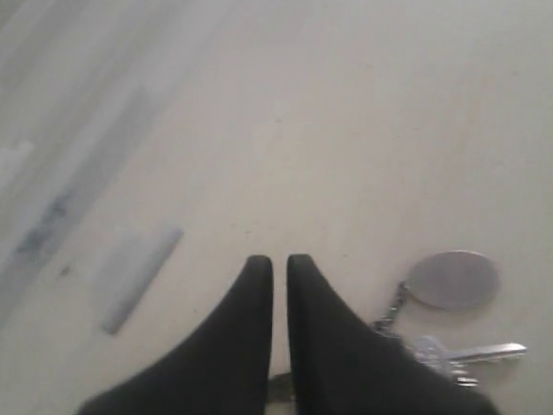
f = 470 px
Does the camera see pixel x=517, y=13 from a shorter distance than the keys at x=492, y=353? No.
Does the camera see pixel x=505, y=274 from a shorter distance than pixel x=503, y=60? Yes.
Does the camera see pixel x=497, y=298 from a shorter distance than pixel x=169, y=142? Yes.
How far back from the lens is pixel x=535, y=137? 22.1 cm.
